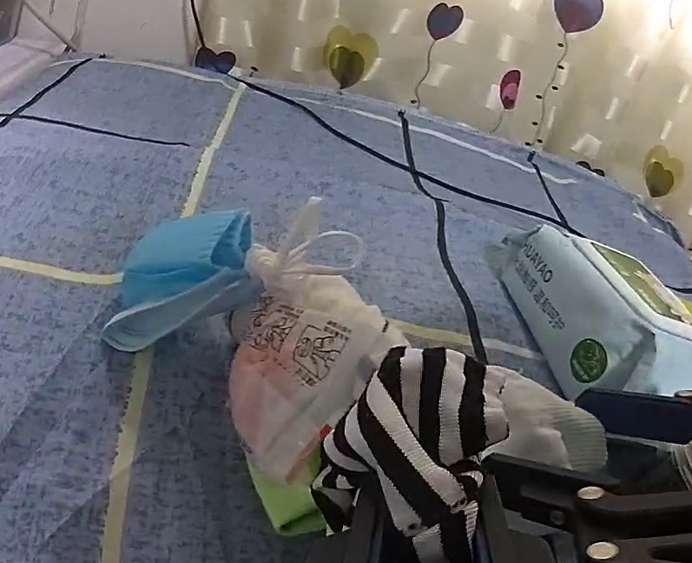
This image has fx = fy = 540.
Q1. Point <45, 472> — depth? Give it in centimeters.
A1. approximately 15.8 cm

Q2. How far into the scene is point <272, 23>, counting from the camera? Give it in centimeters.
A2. approximately 52.2 cm

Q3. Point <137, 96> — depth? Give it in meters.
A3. approximately 0.422 m

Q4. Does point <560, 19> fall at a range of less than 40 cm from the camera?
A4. nope

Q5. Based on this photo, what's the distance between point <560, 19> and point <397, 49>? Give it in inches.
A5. approximately 8.3 in

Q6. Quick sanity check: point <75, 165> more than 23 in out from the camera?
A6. nope

